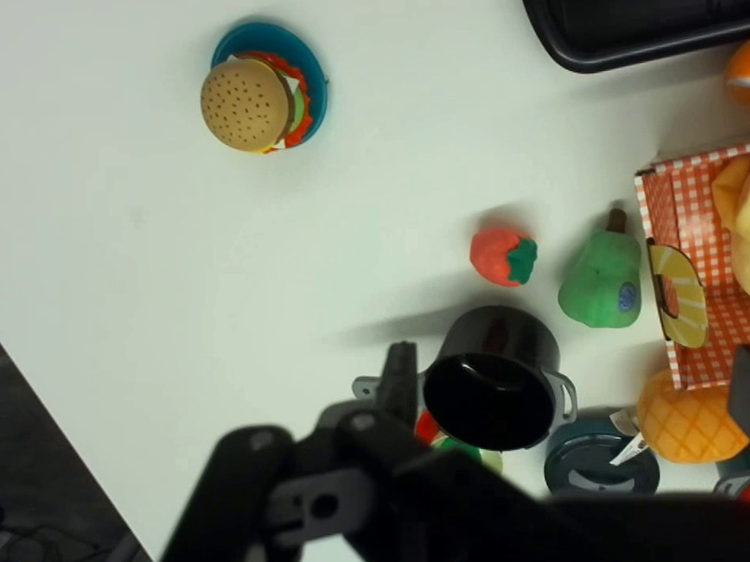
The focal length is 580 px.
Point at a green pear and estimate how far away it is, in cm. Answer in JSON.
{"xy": [603, 279], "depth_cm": 46.6}
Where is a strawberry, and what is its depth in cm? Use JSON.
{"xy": [501, 256], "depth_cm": 47.9}
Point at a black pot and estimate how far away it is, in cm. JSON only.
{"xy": [492, 382], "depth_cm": 58.6}
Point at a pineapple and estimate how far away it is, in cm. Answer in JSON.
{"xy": [691, 422], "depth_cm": 49.4}
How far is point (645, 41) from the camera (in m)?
0.40
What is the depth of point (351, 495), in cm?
11.5
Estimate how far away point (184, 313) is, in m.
0.62
